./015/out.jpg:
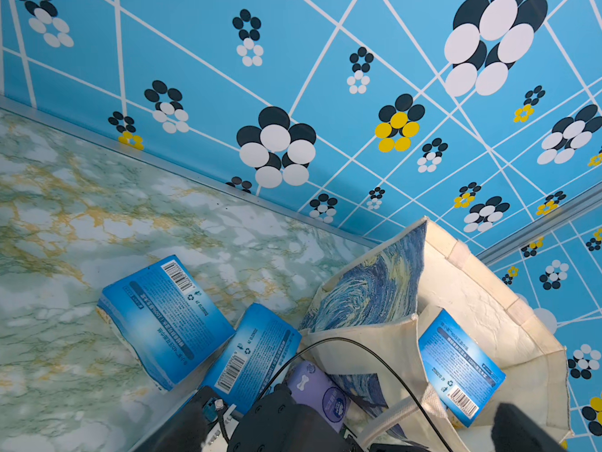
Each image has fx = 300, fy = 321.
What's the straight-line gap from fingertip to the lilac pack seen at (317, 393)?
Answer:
15.5 in
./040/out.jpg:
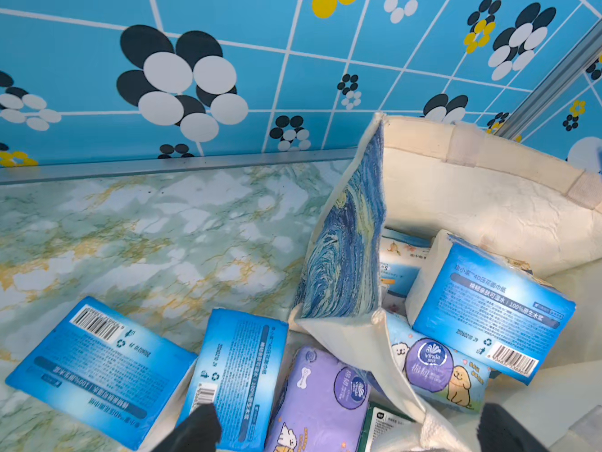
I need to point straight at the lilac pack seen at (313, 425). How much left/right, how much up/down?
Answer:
left by 1.3 in; down by 9.3 in
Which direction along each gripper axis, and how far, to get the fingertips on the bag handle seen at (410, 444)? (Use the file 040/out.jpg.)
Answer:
right by 1.9 in; down by 4.9 in; forward by 2.8 in
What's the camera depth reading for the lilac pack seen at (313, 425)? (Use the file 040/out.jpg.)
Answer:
13.6 in
